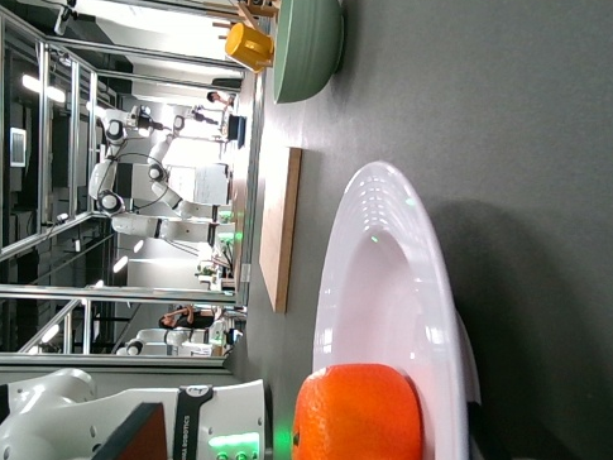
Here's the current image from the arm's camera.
Q: which one is more distant the orange at pixel [357, 435] or the plate at pixel [376, 257]
A: plate
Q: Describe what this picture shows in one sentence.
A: A sideways view of a grey tabletop with an orange fruit on a white dish, a wooden board, a green bowl and a yellow mug, with white robot arms and people in a lab behind.
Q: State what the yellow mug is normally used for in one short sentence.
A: It is used for holding drinks.
